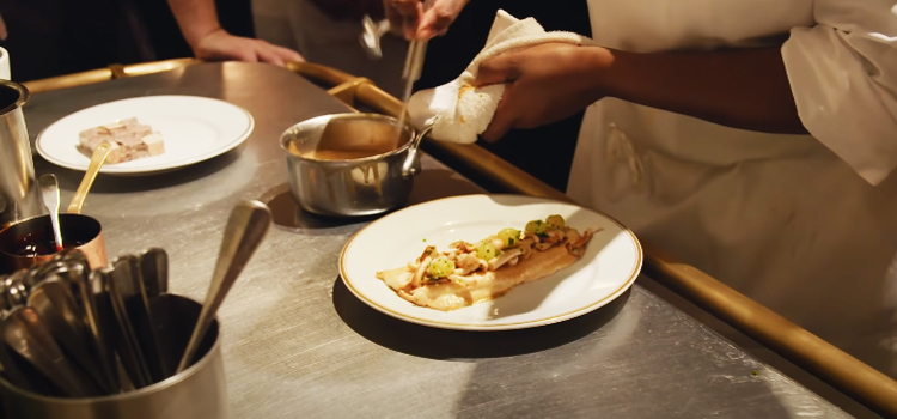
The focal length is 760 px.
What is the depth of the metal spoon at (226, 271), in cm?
56.3
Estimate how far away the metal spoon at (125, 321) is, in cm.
57.7
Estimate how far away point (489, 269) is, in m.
0.967
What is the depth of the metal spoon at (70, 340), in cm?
54.4
